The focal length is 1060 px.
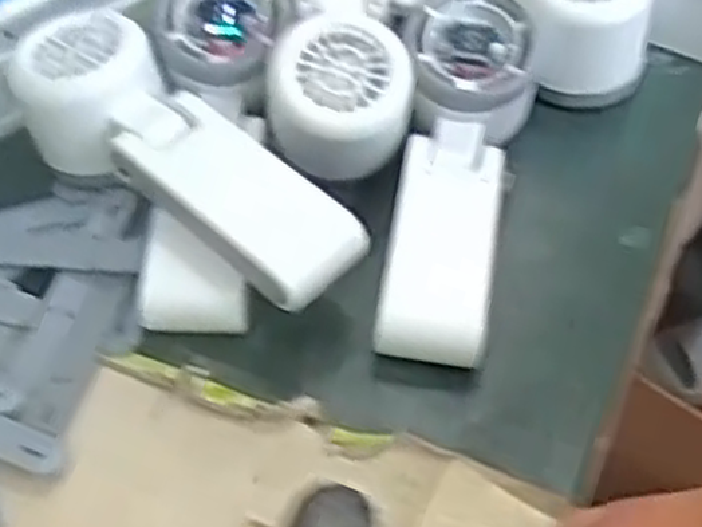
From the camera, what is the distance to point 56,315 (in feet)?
1.339

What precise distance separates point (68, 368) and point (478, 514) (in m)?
0.159

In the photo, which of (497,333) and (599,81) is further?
(599,81)

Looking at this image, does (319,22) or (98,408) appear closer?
(98,408)

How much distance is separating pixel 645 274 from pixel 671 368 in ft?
2.676

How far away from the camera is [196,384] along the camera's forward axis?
1.269 ft

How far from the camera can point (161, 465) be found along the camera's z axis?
14.78 inches

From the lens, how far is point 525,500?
367 millimetres

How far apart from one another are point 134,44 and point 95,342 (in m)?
0.125

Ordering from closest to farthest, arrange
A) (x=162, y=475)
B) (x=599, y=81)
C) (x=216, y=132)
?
1. (x=162, y=475)
2. (x=216, y=132)
3. (x=599, y=81)

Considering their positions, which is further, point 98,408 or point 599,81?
point 599,81

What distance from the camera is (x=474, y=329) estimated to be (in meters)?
0.389

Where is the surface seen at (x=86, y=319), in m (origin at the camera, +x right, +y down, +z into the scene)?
(-0.100, 0.021, 0.408)

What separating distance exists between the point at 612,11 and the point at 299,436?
8.88 inches

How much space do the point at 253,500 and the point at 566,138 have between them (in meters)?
0.220

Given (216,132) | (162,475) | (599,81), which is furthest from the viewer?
(599,81)

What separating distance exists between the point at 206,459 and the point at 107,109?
14.4cm

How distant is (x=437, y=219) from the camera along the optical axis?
1.389 feet

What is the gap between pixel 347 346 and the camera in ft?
1.351

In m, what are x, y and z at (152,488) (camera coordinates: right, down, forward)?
(-0.069, 0.078, 0.370)

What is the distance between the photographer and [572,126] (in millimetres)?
481

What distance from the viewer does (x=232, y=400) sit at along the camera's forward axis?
384mm

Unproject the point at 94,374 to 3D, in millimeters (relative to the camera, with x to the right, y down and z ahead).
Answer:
(-95, 41, 396)
